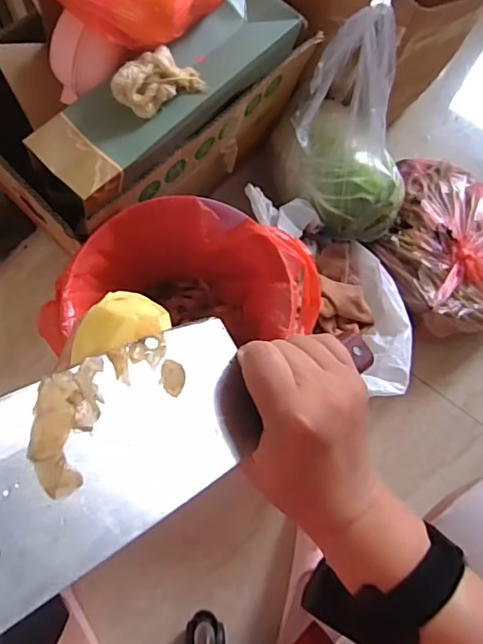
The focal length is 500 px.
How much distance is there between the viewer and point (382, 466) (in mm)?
799

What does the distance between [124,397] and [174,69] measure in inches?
15.19

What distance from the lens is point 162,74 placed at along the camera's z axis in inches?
19.60

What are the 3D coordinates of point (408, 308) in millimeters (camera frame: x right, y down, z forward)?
(235, -25, 745)

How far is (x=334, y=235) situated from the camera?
770 mm

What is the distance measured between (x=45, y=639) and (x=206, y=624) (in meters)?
0.384

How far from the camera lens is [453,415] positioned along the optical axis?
2.681ft

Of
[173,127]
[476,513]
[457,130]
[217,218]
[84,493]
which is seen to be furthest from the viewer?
[457,130]

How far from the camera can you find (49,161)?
0.487 meters

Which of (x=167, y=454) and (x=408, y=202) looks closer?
(x=167, y=454)

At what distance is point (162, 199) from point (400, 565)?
43.6 cm

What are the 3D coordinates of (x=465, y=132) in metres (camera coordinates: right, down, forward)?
(0.443, -0.383, 0.997)

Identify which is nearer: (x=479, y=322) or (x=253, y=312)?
(x=253, y=312)

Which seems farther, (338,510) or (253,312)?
(253,312)

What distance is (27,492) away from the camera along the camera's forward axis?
0.735 ft

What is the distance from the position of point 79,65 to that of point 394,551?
52.7 centimetres

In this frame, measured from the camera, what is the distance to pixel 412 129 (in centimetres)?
97.9

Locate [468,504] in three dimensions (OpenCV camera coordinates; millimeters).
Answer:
(164, 129, 407)

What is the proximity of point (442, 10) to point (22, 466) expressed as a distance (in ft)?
2.460

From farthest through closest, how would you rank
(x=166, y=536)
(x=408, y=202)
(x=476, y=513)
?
1. (x=408, y=202)
2. (x=166, y=536)
3. (x=476, y=513)

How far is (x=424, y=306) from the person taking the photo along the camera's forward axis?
73.3 centimetres

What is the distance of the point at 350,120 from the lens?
0.613m
